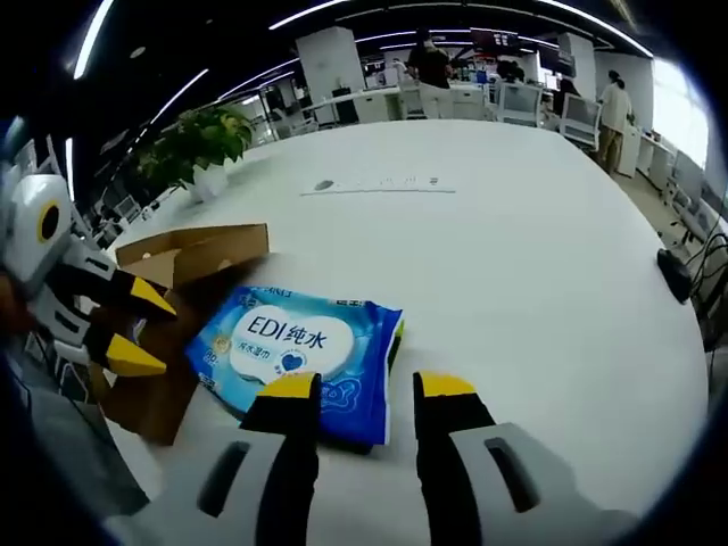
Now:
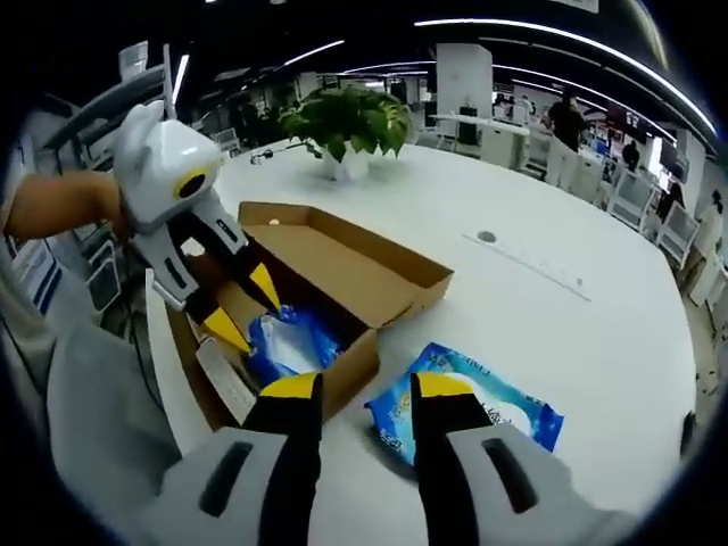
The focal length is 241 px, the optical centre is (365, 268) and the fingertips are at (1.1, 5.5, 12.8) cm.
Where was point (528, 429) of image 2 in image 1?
[350, 337]
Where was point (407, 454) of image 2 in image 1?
[221, 391]
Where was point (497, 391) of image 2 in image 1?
[303, 308]
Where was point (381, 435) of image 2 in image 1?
[200, 378]
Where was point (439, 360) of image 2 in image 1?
[248, 300]
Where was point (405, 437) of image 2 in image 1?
[221, 376]
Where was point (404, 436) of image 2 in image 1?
[219, 375]
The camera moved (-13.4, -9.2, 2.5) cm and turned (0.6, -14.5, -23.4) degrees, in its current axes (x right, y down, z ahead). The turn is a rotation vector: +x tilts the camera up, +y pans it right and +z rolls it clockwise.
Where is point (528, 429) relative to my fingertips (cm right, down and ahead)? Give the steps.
In image 1: (350, 337)
Lens distortion: too large to triangulate
Estimated depth ≈ 14.0 cm
Right of the camera ≈ 14.5 cm
Down from the camera ≈ 14.3 cm
Offset = (right, down, depth) − fingertips = (14.5, 14.3, 14.0) − (1.1, 5.5, 12.8) = (13.4, 8.8, 1.2) cm
Would closing now pinch that exact spot? no
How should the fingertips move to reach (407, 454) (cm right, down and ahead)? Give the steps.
In image 1: (221, 391)
Lens distortion: too large to triangulate
Estimated depth ≈ 14.4 cm
Right of the camera ≈ 3.3 cm
Down from the camera ≈ 14.5 cm
Offset = (right, down, depth) − fingertips = (3.3, 14.5, 14.4) − (1.1, 5.5, 12.8) = (2.2, 9.0, 1.6) cm
Would closing now pinch that exact spot? no
